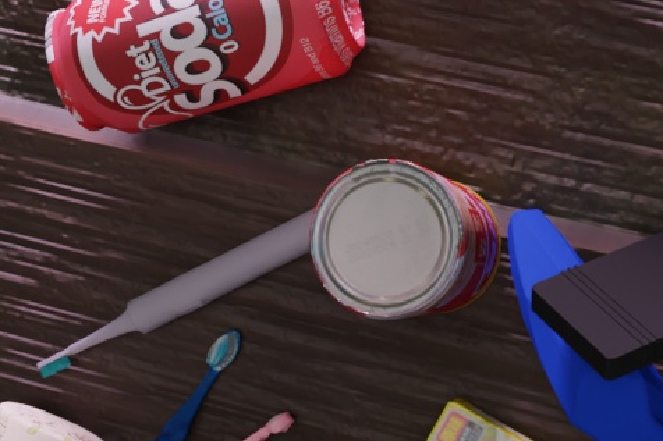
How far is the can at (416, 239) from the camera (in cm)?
57.6
